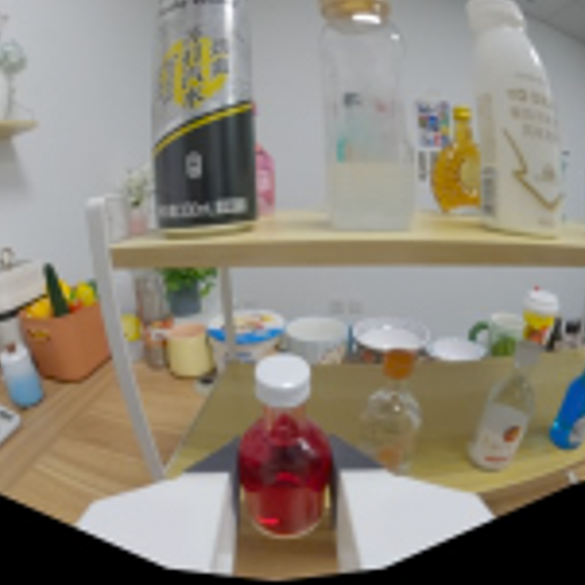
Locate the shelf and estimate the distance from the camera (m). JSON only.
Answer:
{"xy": [404, 249], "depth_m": 0.133}

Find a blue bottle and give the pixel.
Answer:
[579, 408]

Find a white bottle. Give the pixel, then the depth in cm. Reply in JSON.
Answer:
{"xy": [517, 118], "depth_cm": 12.4}

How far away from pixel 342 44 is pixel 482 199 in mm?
111

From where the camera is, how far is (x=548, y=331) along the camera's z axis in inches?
22.45

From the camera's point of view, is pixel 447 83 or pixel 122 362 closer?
pixel 122 362

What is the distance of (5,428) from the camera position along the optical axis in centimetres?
38.2

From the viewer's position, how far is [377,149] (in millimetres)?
141

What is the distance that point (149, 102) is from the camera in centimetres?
140.4

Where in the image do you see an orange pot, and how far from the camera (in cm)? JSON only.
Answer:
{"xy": [67, 338], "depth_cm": 54.5}

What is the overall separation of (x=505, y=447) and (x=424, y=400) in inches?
4.55

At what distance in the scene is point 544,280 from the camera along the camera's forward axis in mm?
1872

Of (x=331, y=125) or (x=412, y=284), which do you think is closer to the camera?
(x=331, y=125)

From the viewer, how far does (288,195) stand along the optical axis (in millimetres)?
1895

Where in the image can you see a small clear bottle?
(393, 416)

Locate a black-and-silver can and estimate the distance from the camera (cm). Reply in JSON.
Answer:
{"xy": [203, 106], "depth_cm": 13.5}

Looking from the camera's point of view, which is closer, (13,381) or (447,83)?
(13,381)

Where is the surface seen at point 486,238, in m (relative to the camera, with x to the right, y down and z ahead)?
(0.089, -0.024, 0.135)

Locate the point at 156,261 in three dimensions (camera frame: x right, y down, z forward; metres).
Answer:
(-0.062, -0.014, 0.146)

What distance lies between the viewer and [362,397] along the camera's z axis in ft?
1.015

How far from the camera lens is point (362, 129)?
139 millimetres

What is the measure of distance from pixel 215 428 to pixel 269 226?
182 millimetres

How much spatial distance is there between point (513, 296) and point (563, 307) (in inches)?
21.82
